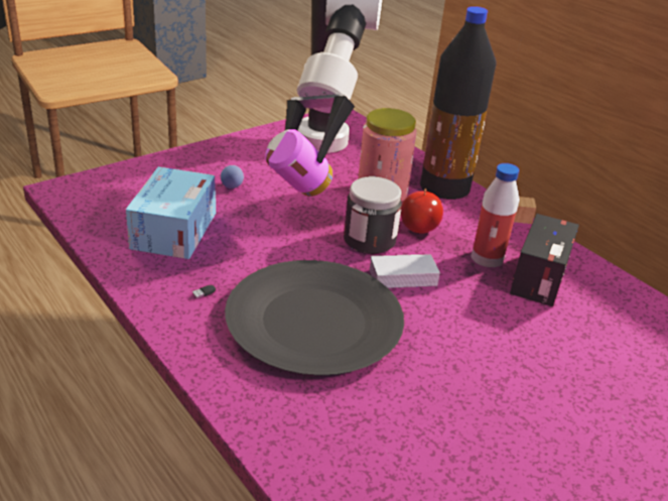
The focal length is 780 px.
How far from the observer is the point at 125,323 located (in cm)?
104.0

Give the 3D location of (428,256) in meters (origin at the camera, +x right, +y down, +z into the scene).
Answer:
(0.139, 0.009, 1.162)

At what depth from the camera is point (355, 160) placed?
56.81 inches

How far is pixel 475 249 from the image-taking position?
1196mm

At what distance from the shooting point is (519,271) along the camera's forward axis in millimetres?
1116

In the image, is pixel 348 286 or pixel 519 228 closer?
pixel 348 286

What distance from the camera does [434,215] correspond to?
122.1 cm

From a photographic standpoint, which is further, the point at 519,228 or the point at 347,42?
the point at 519,228

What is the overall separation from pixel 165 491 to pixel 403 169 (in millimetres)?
931

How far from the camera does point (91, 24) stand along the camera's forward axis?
260.3cm

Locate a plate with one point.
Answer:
(314,317)

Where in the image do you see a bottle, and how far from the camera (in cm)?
(497, 218), 114.5 cm

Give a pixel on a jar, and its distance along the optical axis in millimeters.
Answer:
[372, 215], 1151 millimeters

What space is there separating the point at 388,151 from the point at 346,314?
1.033 ft

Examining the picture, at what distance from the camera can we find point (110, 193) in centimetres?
128.6

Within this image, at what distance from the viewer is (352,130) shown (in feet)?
5.073

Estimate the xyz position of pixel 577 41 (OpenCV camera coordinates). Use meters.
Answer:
(0.448, -0.384, 1.469)

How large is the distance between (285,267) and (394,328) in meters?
0.191

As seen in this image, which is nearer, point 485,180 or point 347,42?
point 347,42

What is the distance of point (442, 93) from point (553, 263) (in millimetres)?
343
